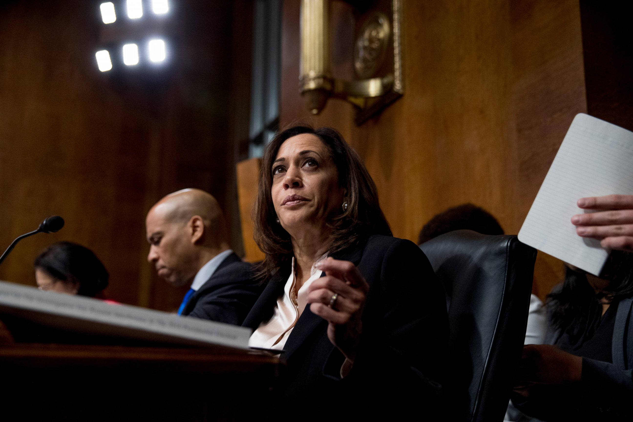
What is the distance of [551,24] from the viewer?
6.25 ft

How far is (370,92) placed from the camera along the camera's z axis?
2988mm

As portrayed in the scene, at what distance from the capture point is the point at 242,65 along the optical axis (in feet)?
20.8

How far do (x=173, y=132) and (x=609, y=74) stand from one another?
5.10m

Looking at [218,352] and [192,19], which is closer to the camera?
[218,352]

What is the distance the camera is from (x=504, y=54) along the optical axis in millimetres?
2146

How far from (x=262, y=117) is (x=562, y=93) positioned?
4.11m

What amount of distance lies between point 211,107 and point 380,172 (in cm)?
393

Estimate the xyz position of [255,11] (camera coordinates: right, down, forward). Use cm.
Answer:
(-69, -225, 596)

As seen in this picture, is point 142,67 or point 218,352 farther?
point 142,67

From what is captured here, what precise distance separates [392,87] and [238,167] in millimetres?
1132

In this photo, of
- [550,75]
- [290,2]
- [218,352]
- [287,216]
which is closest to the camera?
[218,352]

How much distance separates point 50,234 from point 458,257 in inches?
199

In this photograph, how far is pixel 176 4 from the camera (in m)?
6.29

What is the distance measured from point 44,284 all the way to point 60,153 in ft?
10.3

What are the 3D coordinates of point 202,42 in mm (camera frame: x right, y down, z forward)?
(-1397, -2065, 6473)

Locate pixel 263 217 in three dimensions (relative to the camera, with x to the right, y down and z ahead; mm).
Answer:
(-177, 21, 1756)

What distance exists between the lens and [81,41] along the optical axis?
5.74 metres

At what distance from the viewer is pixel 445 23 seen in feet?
8.26

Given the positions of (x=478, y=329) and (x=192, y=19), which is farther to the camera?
(x=192, y=19)

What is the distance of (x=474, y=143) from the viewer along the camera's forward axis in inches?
89.5

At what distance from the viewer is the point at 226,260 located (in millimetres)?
2658

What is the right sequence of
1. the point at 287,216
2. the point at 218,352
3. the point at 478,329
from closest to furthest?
the point at 218,352 < the point at 478,329 < the point at 287,216
